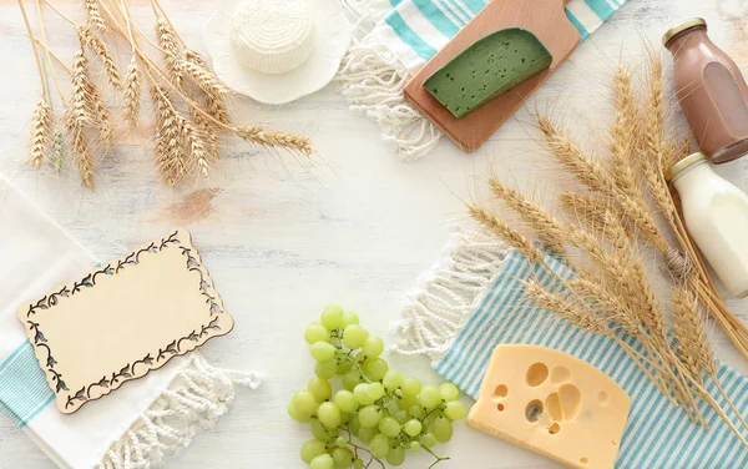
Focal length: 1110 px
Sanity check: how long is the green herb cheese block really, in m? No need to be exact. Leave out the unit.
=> 0.11
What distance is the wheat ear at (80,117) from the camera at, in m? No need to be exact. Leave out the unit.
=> 0.96
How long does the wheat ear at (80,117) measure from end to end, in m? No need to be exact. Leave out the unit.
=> 0.12
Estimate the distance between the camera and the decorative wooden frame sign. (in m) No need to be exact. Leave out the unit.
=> 0.96
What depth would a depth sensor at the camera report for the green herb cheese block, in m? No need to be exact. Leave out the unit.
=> 0.99
